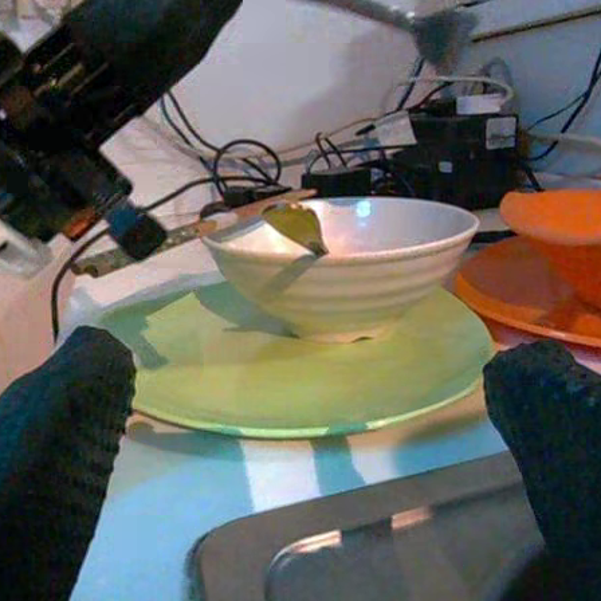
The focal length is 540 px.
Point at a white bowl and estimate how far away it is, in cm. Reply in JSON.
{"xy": [342, 281], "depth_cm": 26.2}
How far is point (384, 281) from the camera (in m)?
0.264
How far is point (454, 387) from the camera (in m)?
0.238
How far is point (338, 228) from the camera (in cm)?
37.8
